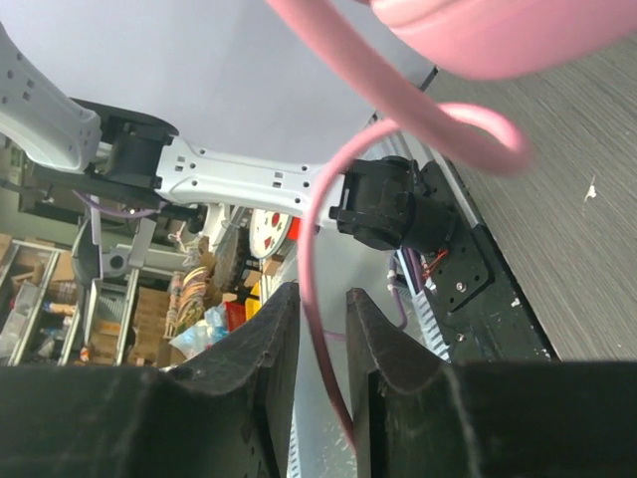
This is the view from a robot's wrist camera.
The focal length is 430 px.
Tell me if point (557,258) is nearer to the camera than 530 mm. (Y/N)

Y.

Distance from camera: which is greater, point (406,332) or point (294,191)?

point (406,332)

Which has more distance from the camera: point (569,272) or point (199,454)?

point (569,272)

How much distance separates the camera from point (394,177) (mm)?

434

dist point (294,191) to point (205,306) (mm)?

3106

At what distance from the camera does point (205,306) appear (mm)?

3372

